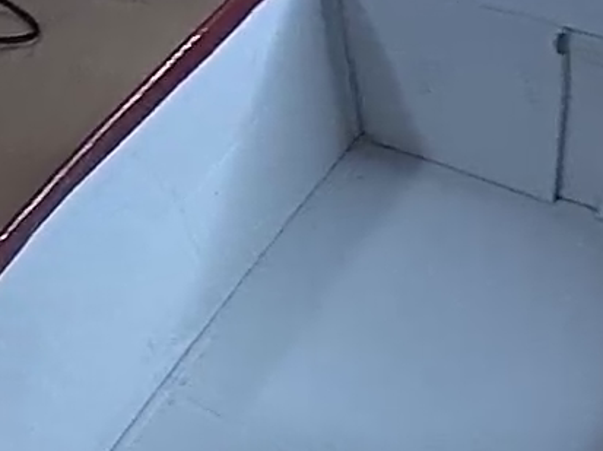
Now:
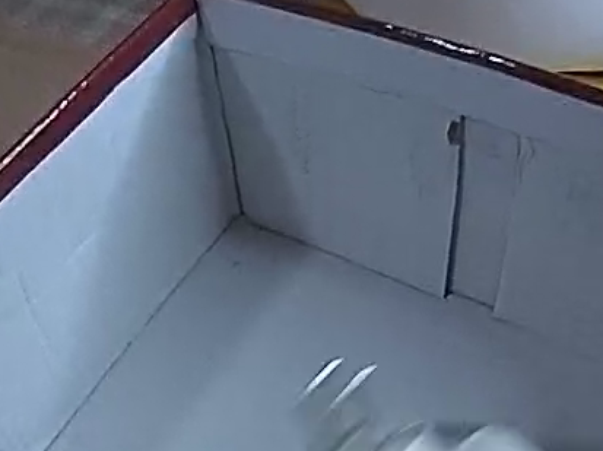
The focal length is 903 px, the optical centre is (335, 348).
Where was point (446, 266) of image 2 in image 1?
[554, 173]
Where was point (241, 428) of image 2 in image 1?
[371, 322]
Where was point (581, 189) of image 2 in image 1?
out of view
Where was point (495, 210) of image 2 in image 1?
[595, 116]
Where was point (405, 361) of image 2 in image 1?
[516, 261]
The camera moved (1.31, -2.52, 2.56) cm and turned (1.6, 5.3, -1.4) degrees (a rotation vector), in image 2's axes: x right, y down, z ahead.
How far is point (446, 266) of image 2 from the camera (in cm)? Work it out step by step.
In image 1: (554, 173)
Lens distortion: too large to triangulate
Estimated depth ≈ 29.2 cm
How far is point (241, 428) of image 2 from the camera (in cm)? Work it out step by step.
In image 1: (371, 322)
Lens distortion: small
With the camera's turn undone = (371, 322) rotated by (-1.6, -5.3, 1.4) degrees = (288, 347)
Shift in y = 347 − 428 = -81 px
Pixels from centre = 347 − 348 = -1 px
Depth = (focal length × move down − pixels from centre × move ahead) ÷ shift = (903 × (-2.52) − (-1) × 2.56) ÷ (-81) = (-2275.56 − (-2.56)) ÷ (-81) = -2273 ÷ (-81) = 28.1 cm
